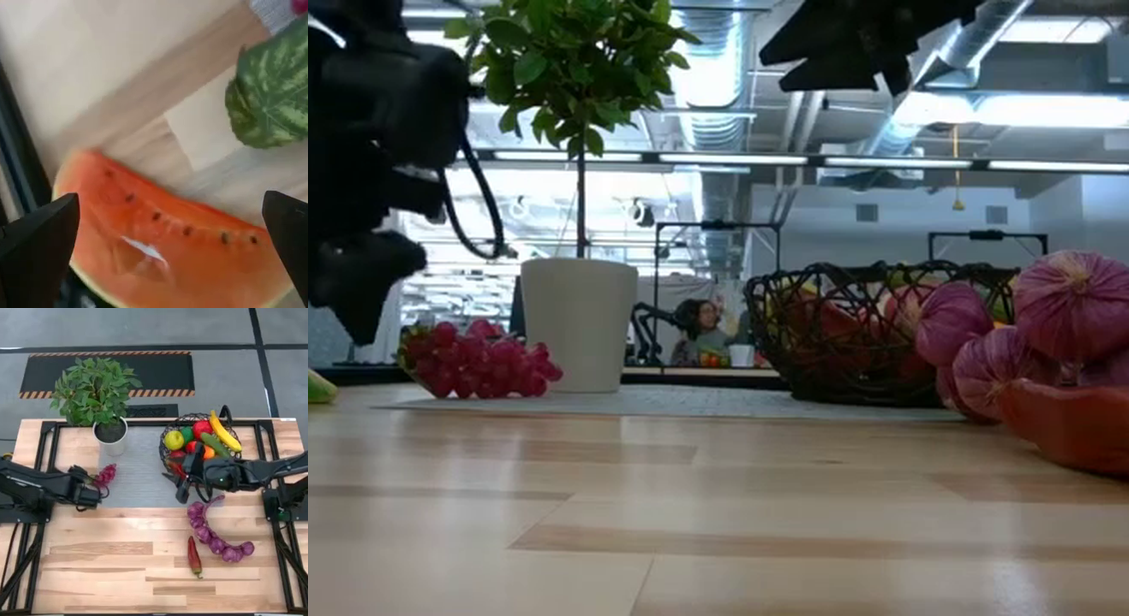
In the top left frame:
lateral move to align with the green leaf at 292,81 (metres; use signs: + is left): -0.04
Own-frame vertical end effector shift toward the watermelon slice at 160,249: down
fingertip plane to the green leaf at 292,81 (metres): 0.01
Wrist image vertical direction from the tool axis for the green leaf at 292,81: up
